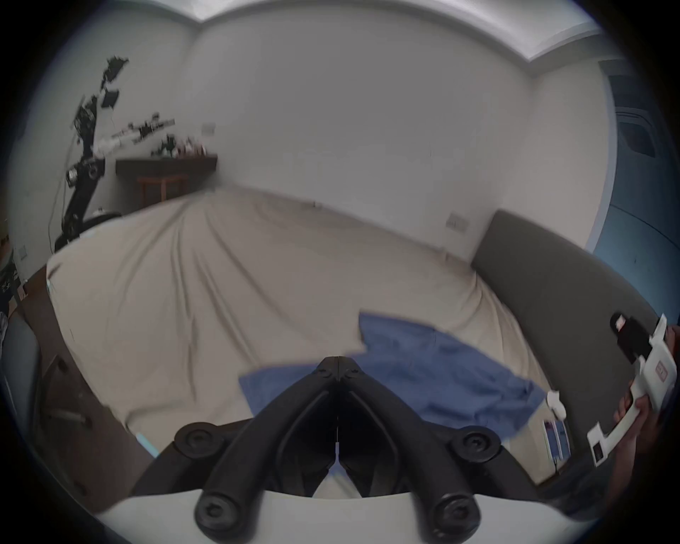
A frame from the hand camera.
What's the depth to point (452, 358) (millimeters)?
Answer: 456 millimeters, roughly.
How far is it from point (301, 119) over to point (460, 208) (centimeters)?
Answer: Roughly 130.8 centimeters in a straight line.
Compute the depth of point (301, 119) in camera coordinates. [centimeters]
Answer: Roughly 114.6 centimeters from the viewpoint.
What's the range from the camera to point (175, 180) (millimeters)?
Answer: About 1009 millimeters.
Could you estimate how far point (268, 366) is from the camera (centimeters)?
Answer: Around 32.3 centimeters.
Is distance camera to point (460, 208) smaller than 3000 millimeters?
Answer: Yep
